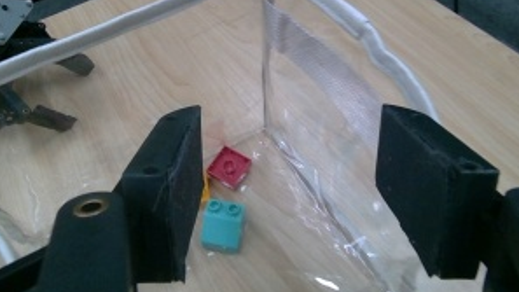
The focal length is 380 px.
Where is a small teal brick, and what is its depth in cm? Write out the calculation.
Position in the image: (221, 224)
Edge pixels: (219, 251), (226, 201)
Size in pixels = √((226 − 219)² + (251 − 201)²) = 50 px
Physical size ≈ 4.1 cm
Distance = focal length × physical size ÷ size in pixels = 380 × 4.1 ÷ 50 = 31.2 cm
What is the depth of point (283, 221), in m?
0.337
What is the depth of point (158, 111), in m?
0.414
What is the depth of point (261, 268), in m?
0.314
